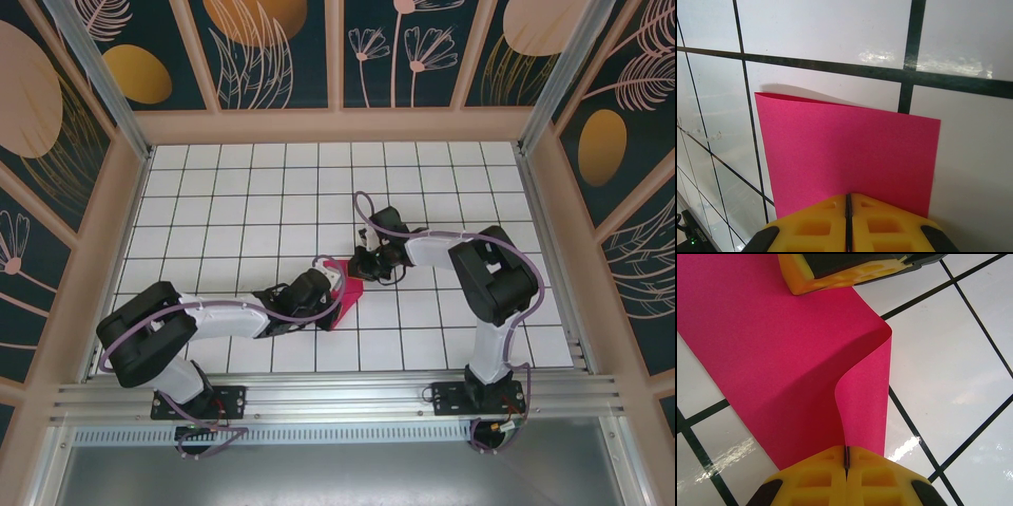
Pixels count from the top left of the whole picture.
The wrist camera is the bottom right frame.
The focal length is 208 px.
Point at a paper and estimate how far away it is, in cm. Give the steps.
Location: (755, 359)
Endpoints: (701, 361), (889, 361)
Span in pixels = 889 − 701 = 188 px
Real span ≈ 10.2 cm
Distance = focal length × real span ÷ span in pixels = 208 × 10.2 ÷ 188 = 11.3 cm
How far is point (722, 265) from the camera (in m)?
0.11
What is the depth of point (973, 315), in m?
0.16
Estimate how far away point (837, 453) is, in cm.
8.2
